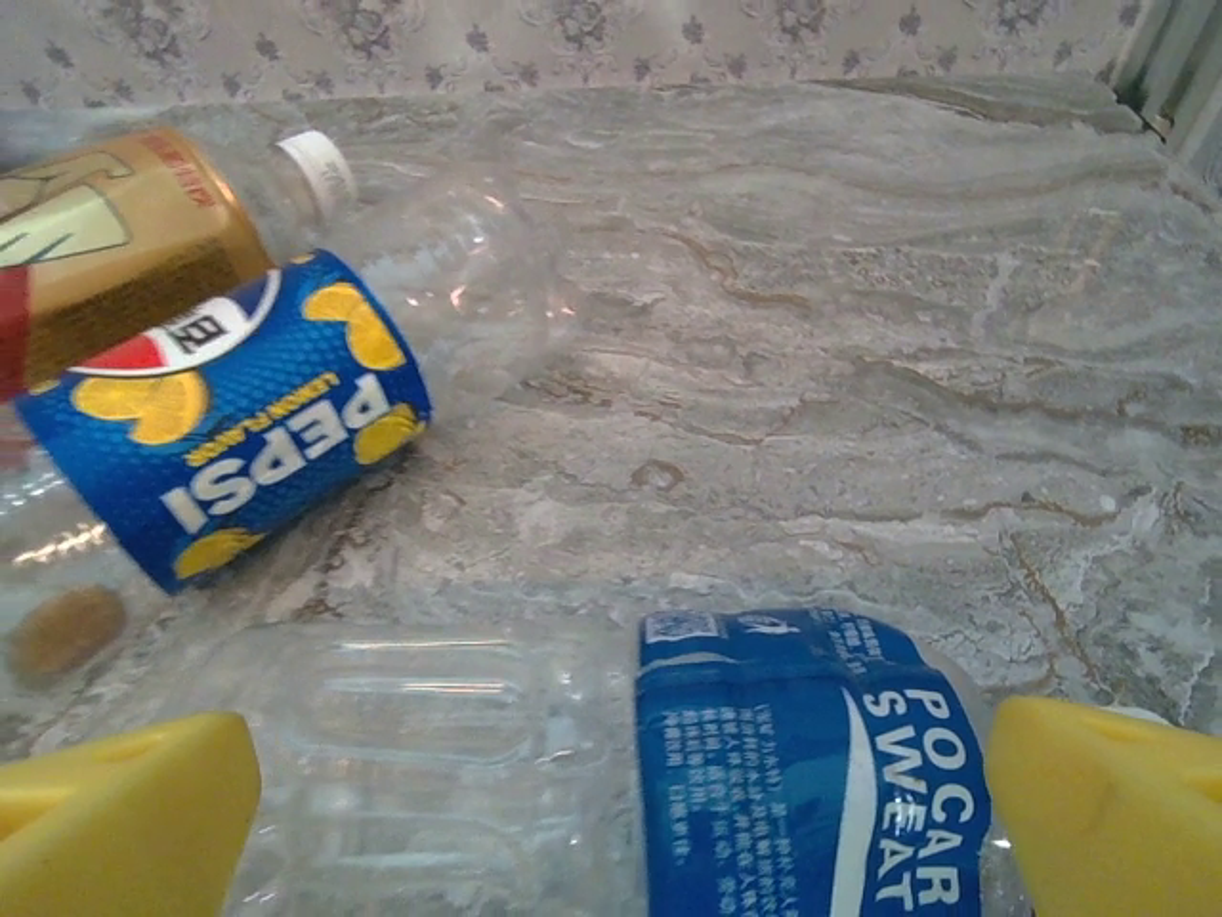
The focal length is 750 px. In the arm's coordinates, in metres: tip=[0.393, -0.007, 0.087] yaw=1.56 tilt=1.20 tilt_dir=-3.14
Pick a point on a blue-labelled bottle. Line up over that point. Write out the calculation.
Blue-labelled bottle: pixel (812, 755)
Going straight down, the gripper lands at: (625, 782)
Error right in the image ≈ 0.026 m
Error up in the image ≈ 0.002 m
Image right, in the arm's axes = (cos(yaw), sin(yaw)) = (cos(1.56), sin(1.56)) = (0.011, 1.000)
Image up, in the arm's axes = (-sin(yaw), cos(yaw)) = (-1.000, 0.011)
Move = error right × image right + error up × image up = 0.026 × (0.011, 1.000) + 0.002 × (-1.000, 0.011) = (-0.002, 0.026) m
Goal = tip + move = (0.393, -0.007) + (-0.002, 0.026) = (0.391, 0.019) m
Length of the move = √((-0.002)² + 0.026²) = 0.026 m
Lined up before the move (within 0.02 m)? 0.026 ≥ 0.02, so no
